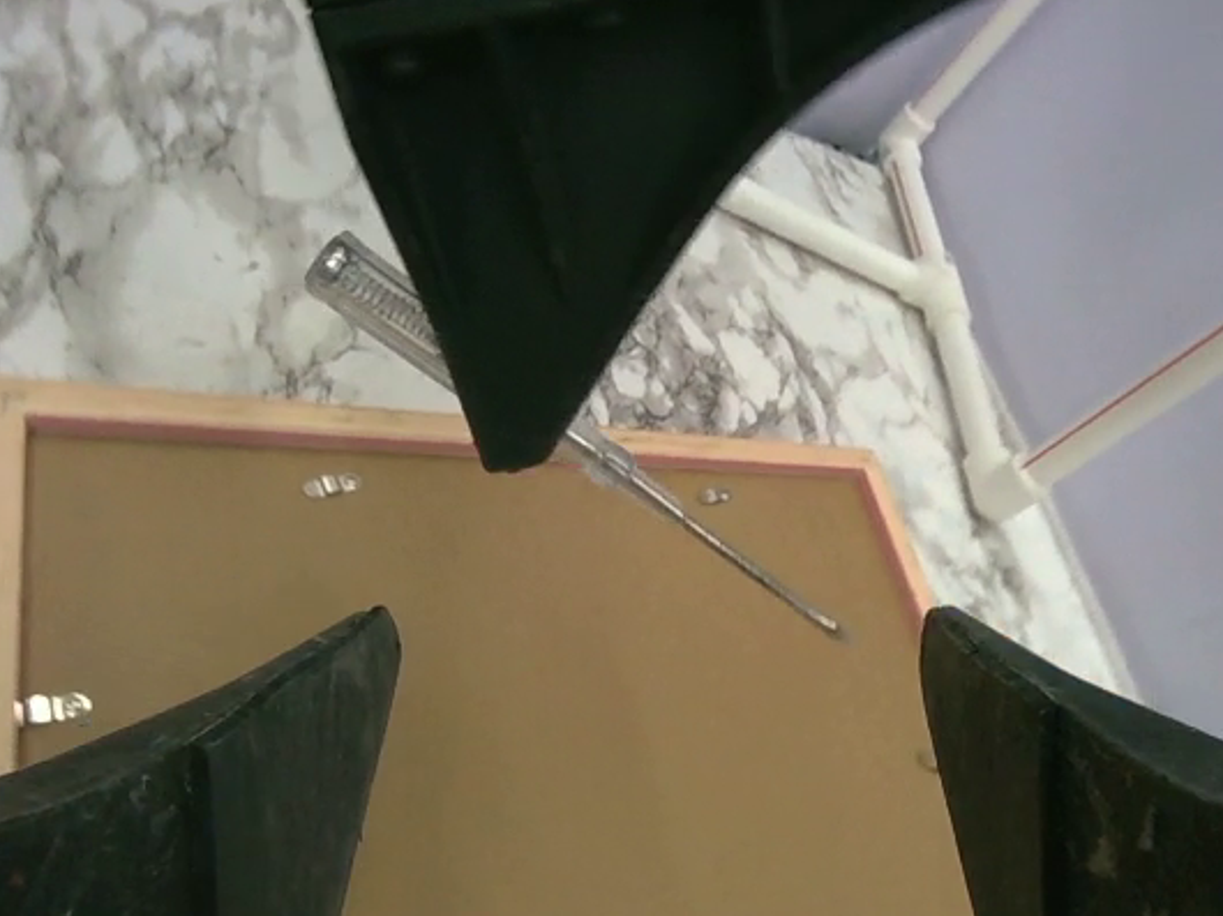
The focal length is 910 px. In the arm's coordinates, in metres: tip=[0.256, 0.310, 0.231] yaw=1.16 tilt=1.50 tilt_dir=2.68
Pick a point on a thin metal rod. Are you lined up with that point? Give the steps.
Thin metal rod: at (351, 280)
Spot straight below the gripper: (315, 881)
Error right in the image ≈ -0.060 m (measured parallel to the ground, though from here the point appears right of the landing spot)
Error up in the image ≈ 0.057 m
Image right, in the arm's axes = (cos(yaw), sin(yaw)) = (cos(1.16), sin(1.16)) = (0.399, 0.917)
Image up, in the arm's axes = (-sin(yaw), cos(yaw)) = (-0.917, 0.399)
Move = error right × image right + error up × image up = -0.060 × (0.399, 0.917) + 0.057 × (-0.917, 0.399) = (-0.076, -0.032) m
New position = tip + move = (0.256, 0.310) + (-0.076, -0.032) = (0.180, 0.278) m
Distance to move = √((-0.076)² + (-0.032)²) = 0.082 m
Lined up (within 0.02 m)? 0.082 ≥ 0.02, so no
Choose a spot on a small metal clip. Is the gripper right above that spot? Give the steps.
Small metal clip: at (44, 707)
Spot straight below the gripper: (315, 881)
Error right in the image ≈ -0.090 m
Error up in the image ≈ 0.039 m
Image right, in the arm's axes = (cos(yaw), sin(yaw)) = (cos(1.16), sin(1.16)) = (0.399, 0.917)
Image up, in the arm's axes = (-sin(yaw), cos(yaw)) = (-0.917, 0.399)
Move = error right × image right + error up × image up = -0.090 × (0.399, 0.917) + 0.039 × (-0.917, 0.399) = (-0.072, -0.067) m
New position = tip + move = (0.256, 0.310) + (-0.072, -0.067) = (0.184, 0.243) m
Distance to move = √((-0.072)² + (-0.067)²) = 0.098 m
Lined up (within 0.02 m)? 0.098 ≥ 0.02, so no
